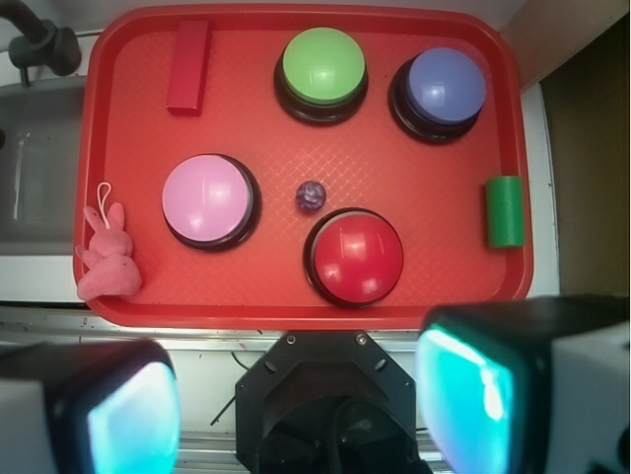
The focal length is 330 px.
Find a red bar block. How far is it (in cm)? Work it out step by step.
Location: (187, 65)
Endpoints: (171, 64), (205, 69)
Apparent size = √((205 − 171)² + (69 − 64)²) = 34 px
Physical size ≈ 3.2 cm
Distance = focal length × physical size ÷ apparent size = 330 × 3.2 ÷ 34 = 31.1 cm
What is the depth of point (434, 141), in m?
0.30
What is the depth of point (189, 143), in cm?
29.9
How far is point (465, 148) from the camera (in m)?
0.31
